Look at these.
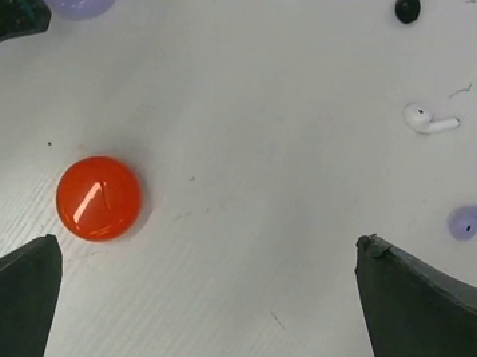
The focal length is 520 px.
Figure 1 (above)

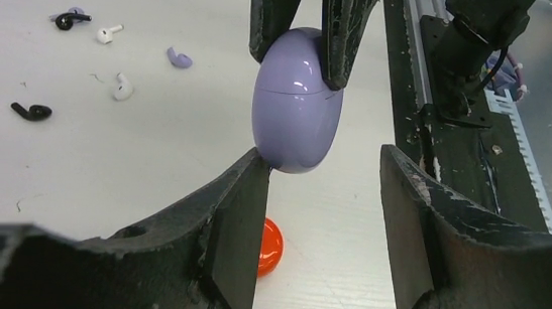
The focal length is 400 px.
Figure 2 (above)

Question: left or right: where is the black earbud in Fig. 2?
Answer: Left

